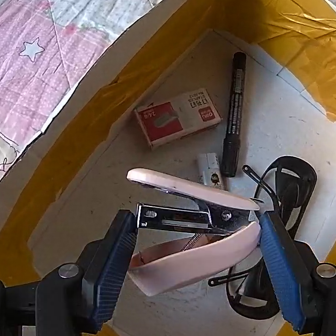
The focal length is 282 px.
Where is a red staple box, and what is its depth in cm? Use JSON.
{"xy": [177, 118], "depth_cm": 24.3}
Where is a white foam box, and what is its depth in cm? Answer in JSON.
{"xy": [110, 54], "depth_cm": 14.0}
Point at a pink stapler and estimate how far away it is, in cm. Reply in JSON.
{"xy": [197, 190], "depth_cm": 11.2}
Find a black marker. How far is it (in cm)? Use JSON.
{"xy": [233, 112], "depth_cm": 26.1}
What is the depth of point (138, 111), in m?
0.24
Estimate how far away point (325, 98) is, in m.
0.28
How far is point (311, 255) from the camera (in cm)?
8.5
